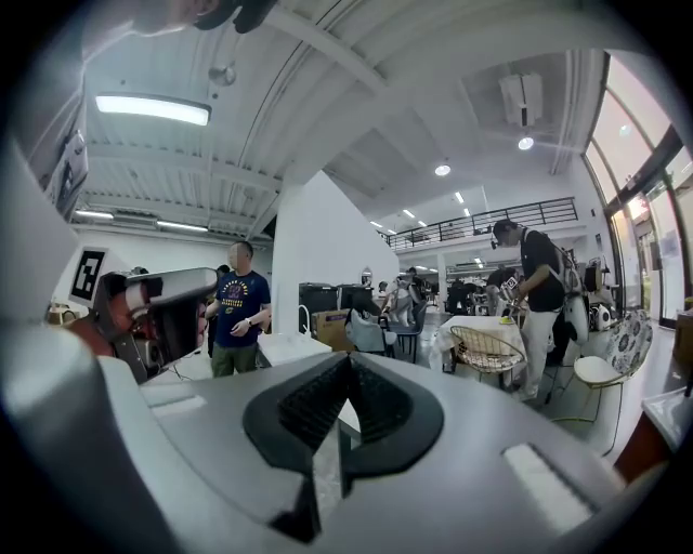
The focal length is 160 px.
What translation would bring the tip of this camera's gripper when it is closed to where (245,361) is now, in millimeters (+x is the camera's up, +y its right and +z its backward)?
(-684, -876, -1036)

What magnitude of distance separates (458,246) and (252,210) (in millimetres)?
6502

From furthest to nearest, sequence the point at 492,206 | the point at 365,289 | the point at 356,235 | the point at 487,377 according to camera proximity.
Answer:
1. the point at 492,206
2. the point at 356,235
3. the point at 365,289
4. the point at 487,377

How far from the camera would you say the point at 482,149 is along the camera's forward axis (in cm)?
398.5

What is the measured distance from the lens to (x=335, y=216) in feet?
11.41

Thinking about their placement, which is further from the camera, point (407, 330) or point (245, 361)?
point (407, 330)

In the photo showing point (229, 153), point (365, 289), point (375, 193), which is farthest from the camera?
point (375, 193)

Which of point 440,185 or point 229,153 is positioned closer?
point 229,153

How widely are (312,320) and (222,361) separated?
1155 millimetres

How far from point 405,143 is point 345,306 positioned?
5.87 metres

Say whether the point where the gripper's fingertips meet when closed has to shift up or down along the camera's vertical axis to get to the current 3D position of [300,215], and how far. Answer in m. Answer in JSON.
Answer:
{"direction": "up", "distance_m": 0.823}

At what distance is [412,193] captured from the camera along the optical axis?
22.431 ft

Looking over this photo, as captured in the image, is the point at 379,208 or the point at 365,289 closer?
the point at 365,289

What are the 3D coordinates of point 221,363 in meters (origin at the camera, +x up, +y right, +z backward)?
(-0.735, -1.067, -1.051)

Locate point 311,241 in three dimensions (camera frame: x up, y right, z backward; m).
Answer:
(0.593, -0.703, -2.884)

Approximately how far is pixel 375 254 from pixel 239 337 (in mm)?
3872

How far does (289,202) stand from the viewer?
1956 millimetres

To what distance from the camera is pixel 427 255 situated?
6204 mm

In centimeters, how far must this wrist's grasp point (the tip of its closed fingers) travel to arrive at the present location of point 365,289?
287.4

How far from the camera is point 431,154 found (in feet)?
16.14

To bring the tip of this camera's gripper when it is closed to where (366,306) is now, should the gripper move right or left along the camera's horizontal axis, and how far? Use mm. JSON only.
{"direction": "right", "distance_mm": 302}

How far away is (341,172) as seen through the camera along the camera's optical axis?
6.42 meters

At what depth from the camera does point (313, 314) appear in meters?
2.06

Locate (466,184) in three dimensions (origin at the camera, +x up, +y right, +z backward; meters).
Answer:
(3.698, 4.753, -5.376)

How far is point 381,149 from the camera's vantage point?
5123 millimetres

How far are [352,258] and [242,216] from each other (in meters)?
2.78

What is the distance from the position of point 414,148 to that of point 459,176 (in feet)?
7.53
